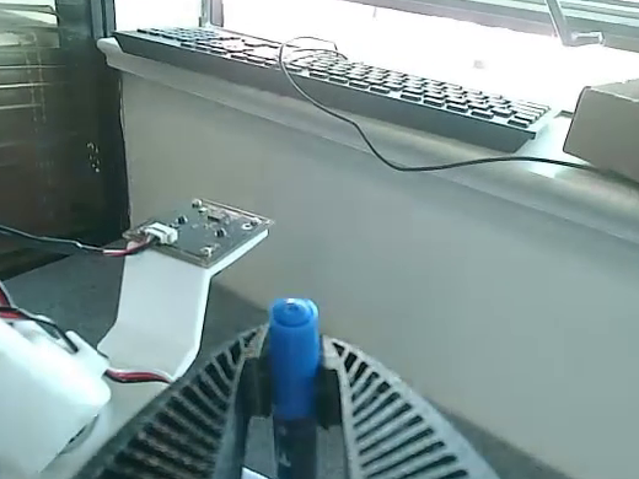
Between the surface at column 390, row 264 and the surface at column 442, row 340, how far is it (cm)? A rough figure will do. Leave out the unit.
9
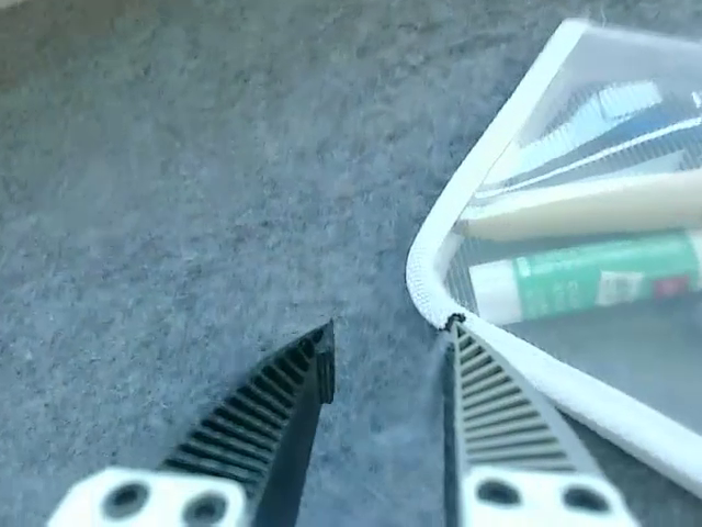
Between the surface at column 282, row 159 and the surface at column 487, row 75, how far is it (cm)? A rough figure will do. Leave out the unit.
9
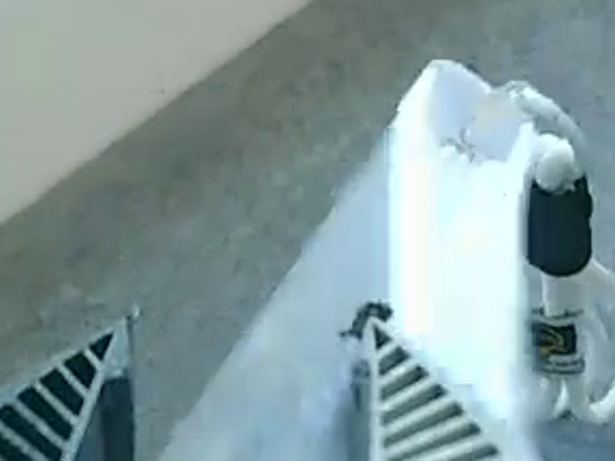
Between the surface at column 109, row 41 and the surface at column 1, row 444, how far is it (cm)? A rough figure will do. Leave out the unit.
36
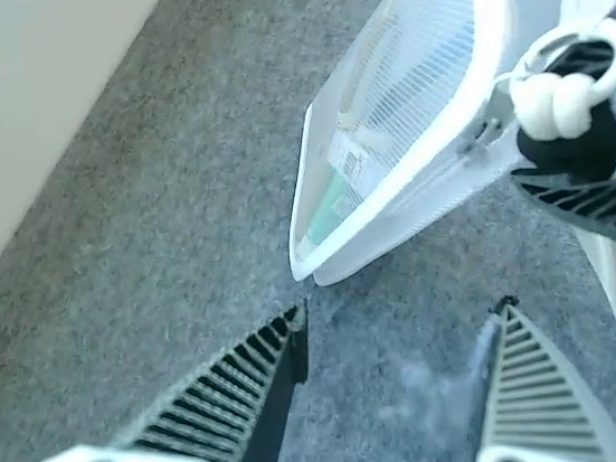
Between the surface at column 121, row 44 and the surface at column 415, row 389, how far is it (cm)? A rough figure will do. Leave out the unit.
40
